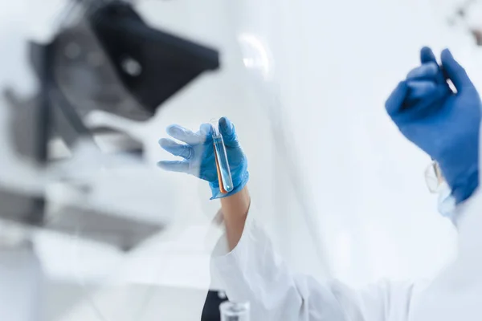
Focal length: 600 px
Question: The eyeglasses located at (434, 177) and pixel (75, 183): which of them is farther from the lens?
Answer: Pixel (75, 183).

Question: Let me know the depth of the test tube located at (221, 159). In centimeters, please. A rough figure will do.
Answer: 90 centimeters.

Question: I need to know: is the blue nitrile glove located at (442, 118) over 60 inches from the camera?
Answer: No.

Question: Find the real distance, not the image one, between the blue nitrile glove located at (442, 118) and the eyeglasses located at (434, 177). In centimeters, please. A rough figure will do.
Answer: 17 centimeters.

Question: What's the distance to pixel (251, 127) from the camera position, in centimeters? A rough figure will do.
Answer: 108 centimeters.

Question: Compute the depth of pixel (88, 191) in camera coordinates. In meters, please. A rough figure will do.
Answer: 1.11 meters.

